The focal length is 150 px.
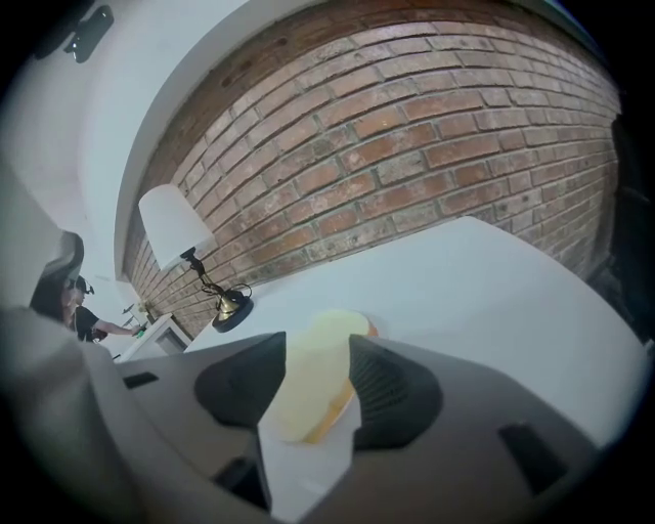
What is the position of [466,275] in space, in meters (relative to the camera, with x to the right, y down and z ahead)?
(0.207, 0.023, 0.180)

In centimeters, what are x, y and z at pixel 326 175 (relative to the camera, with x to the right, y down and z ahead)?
(0.6, -19.7, 33.4)

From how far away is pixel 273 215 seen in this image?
15.85 inches

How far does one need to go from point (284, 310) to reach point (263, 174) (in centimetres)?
34.0

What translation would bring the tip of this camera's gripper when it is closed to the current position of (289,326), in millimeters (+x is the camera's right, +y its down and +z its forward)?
(-57, 68, 159)

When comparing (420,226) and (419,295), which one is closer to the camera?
(419,295)

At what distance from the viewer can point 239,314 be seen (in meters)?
0.345

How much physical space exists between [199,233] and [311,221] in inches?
10.58

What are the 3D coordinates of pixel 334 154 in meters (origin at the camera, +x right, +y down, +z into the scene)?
(0.022, -0.239, 0.309)

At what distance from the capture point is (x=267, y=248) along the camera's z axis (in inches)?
17.81

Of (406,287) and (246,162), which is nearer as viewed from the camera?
(406,287)

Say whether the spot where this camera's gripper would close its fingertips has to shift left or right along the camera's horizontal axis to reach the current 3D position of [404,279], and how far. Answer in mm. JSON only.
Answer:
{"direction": "right", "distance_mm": 142}

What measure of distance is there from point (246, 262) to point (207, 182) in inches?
11.48

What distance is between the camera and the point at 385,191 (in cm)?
32.5

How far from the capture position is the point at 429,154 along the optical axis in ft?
0.869

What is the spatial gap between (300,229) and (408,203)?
10.99 inches

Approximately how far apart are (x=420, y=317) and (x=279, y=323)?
241 mm

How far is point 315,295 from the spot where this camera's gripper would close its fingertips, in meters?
0.219

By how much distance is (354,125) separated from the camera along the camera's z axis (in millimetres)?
272

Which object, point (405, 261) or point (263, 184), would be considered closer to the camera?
point (405, 261)

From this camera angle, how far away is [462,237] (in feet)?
0.823

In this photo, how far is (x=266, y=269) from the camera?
0.491 m

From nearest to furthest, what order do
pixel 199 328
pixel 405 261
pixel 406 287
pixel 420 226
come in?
pixel 406 287, pixel 405 261, pixel 420 226, pixel 199 328

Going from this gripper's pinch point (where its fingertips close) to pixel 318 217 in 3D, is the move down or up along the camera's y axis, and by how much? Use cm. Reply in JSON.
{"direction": "up", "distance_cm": 16.1}

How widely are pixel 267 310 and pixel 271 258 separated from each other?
0.576 ft

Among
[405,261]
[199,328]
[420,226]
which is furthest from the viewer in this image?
[199,328]

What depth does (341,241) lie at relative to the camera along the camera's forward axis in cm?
40.0
